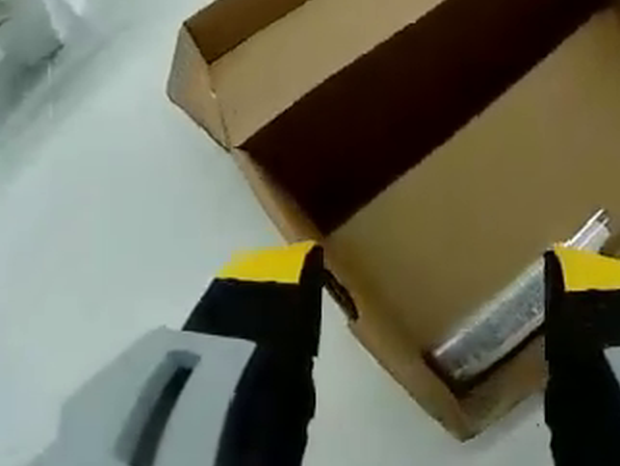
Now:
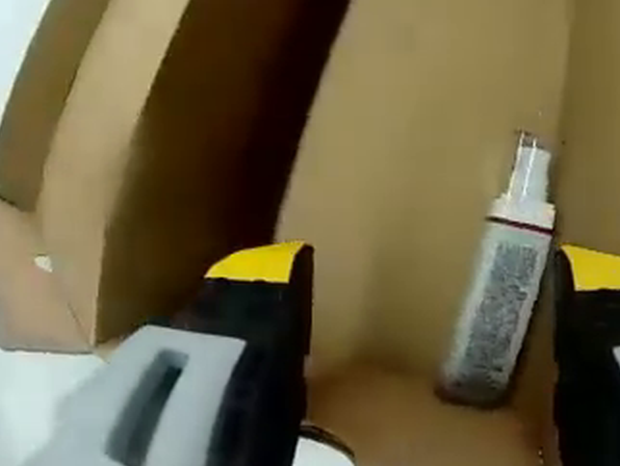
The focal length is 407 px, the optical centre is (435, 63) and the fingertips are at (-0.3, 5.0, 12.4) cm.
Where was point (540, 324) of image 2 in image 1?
[537, 335]
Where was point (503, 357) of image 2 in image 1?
[489, 351]
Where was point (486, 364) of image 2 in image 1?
[472, 349]
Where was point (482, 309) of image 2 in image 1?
[498, 308]
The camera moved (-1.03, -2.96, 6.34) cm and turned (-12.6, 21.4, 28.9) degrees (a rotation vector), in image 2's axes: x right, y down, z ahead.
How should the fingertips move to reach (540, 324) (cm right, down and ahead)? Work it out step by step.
Same point in image 1: (537, 335)
Lens distortion: large, but it has little effect on this depth
Corrected for the turn = (537, 335) rotated by (12.6, -21.4, -28.9) degrees = (466, 177)
Shift in y = 177 - 324 = -147 px
Pixels from centre = 177 - 63 = 114 px
Depth = (focal length * move down - pixels from centre * move ahead) / shift = (407 * (-2.96) - 114 * 6.34) / (-147) = (-1204.72 - 722.76) / (-147) = -1927.48 / (-147) = 13.1 cm
Right of the camera ~ 4.1 cm
Down from the camera ~ 10.2 cm
From the fingertips = (right, down, depth) - fingertips = (4.1, 10.2, 13.1) - (-0.3, 5.0, 12.4) = (4.4, 5.2, 0.7) cm
Would the fingertips close on that exact spot? no
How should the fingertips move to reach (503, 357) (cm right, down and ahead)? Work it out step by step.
Same point in image 1: (489, 351)
Lens distortion: too large to triangulate
Depth ~ 13.1 cm
Right of the camera ~ 2.7 cm
Down from the camera ~ 11.8 cm
From the fingertips = (right, down, depth) - fingertips = (2.7, 11.8, 13.1) - (-0.3, 5.0, 12.4) = (3.0, 6.8, 0.7) cm
Would the fingertips close on that exact spot? no
